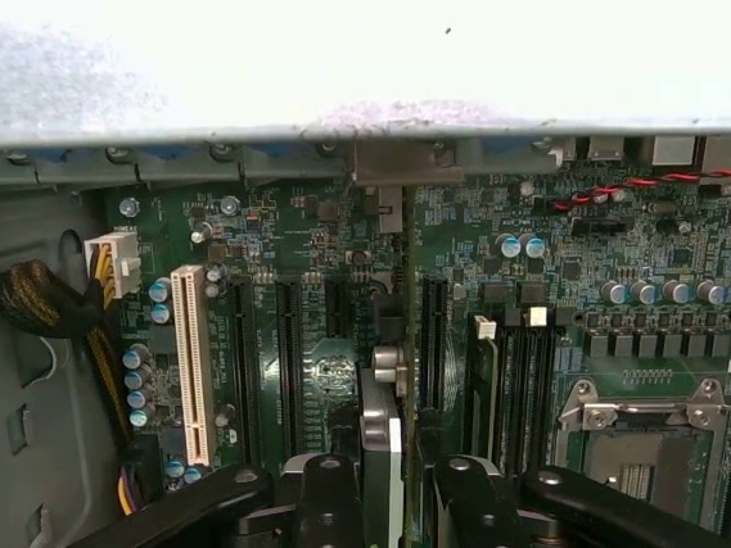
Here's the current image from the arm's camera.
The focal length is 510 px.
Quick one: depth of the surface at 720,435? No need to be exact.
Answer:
About 23 centimetres
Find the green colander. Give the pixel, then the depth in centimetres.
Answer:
I can't answer that: there isn't a green colander in the photo.
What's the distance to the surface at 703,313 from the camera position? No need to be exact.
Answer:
About 22 centimetres
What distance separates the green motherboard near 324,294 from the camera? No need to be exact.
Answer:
About 21 centimetres
